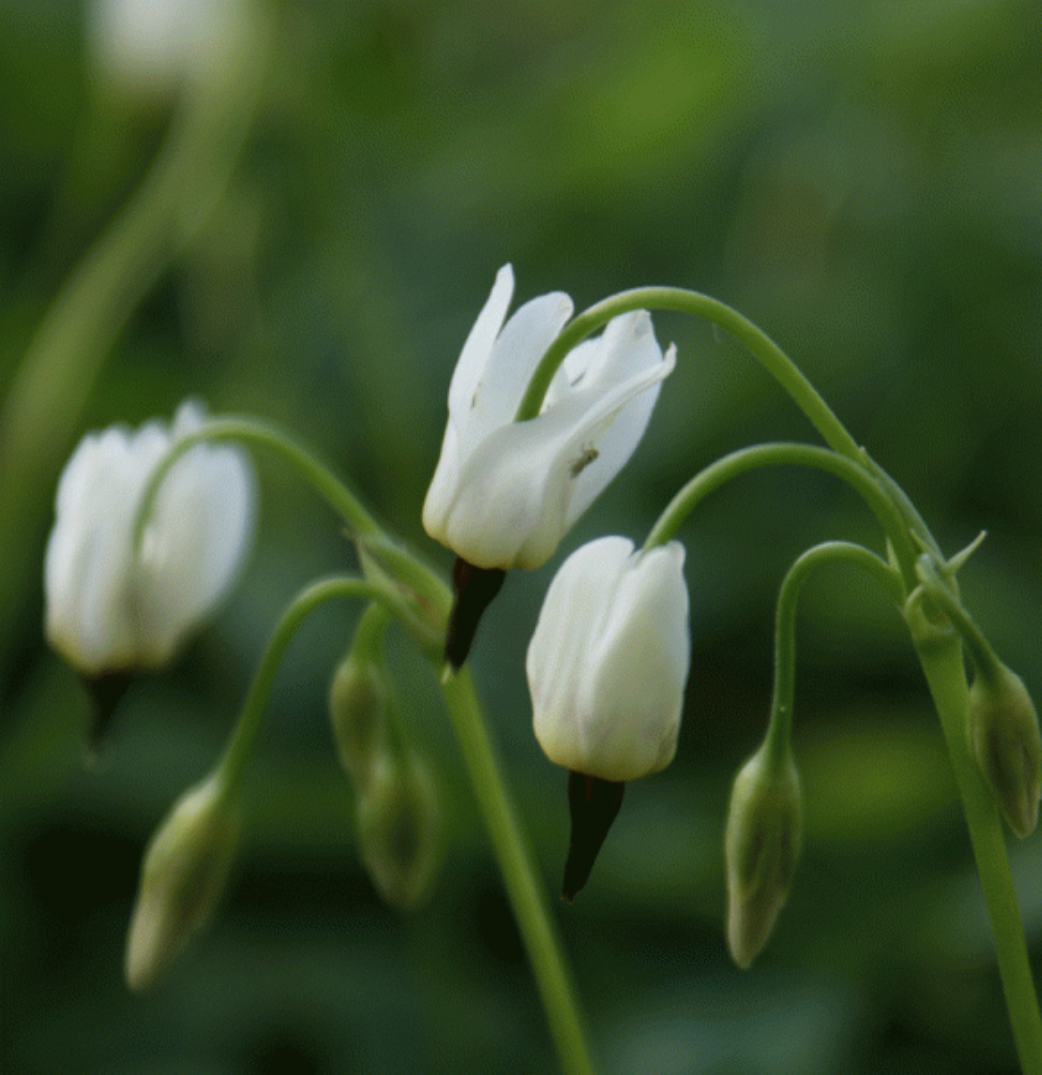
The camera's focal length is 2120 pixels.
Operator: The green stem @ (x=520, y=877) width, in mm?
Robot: Around 2 mm, I'd say.
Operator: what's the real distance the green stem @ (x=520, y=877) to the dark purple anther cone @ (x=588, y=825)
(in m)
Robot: About 0.021 m apart.
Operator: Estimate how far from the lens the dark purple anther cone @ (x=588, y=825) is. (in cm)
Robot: The camera is 12.3 cm from the dark purple anther cone @ (x=588, y=825).
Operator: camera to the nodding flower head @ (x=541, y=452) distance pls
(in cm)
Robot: 12.2 cm or so.
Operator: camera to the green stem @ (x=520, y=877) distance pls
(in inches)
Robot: It's 5.6 in away.
